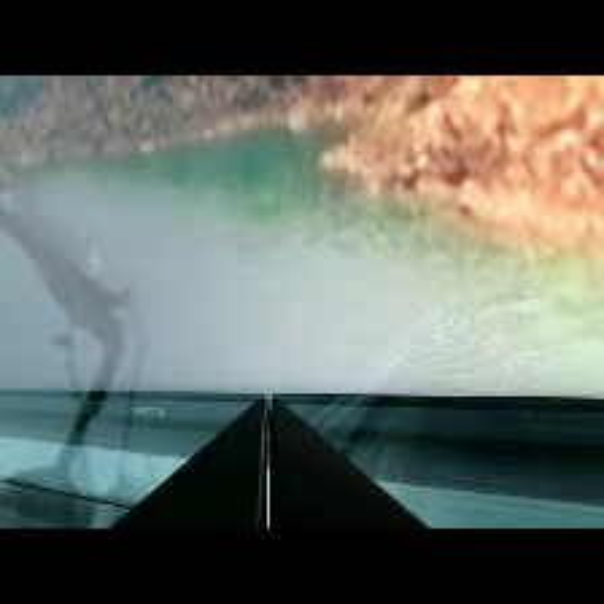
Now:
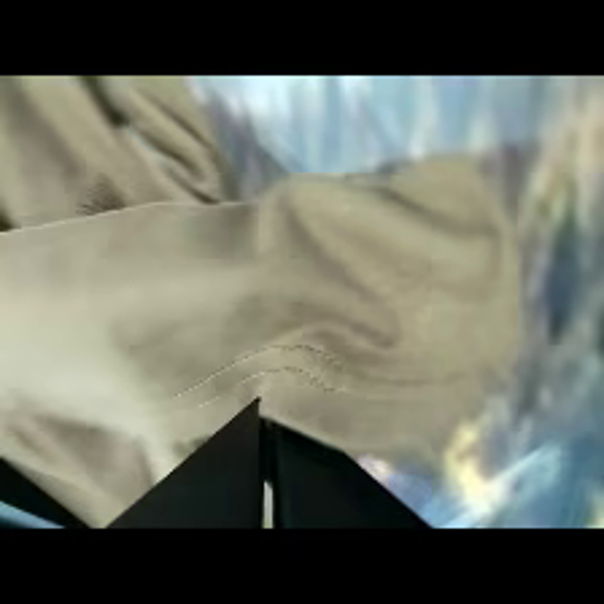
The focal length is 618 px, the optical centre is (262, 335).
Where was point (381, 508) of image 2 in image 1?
on the gripper
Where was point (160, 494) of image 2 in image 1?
on the gripper
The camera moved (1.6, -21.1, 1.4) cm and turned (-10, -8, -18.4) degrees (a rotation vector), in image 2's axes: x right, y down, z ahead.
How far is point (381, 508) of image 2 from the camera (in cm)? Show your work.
In image 1: it moves with the camera, so can't triangulate
Depth by eye ~ 13.2 cm
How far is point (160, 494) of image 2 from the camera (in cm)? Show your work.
In image 1: it moves with the camera, so can't triangulate
Depth by eye ~ 13.2 cm
